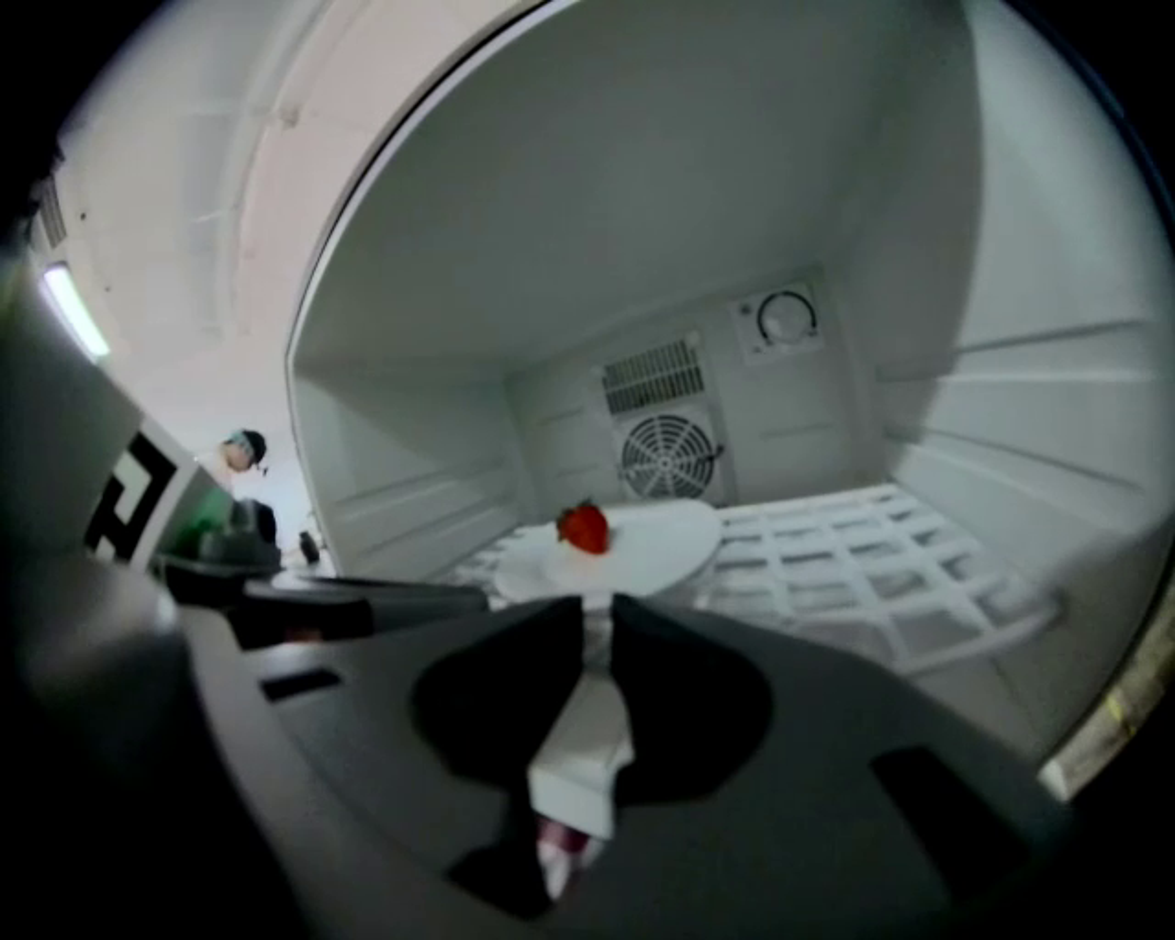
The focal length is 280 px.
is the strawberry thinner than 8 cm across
yes
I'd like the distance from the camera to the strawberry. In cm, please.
17.8
